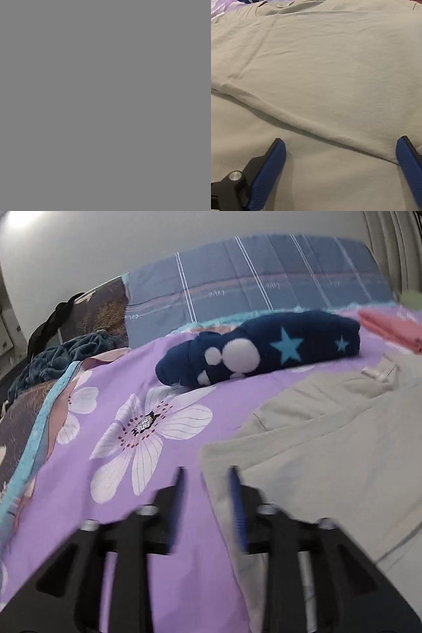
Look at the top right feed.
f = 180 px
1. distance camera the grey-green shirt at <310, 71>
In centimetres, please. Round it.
15 centimetres
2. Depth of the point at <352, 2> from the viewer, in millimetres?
214 millimetres
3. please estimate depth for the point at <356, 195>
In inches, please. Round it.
3 inches
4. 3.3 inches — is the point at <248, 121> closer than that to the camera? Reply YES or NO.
NO
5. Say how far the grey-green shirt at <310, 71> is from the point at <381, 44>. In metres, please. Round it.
0.07 metres
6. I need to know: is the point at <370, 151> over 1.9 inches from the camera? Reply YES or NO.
YES
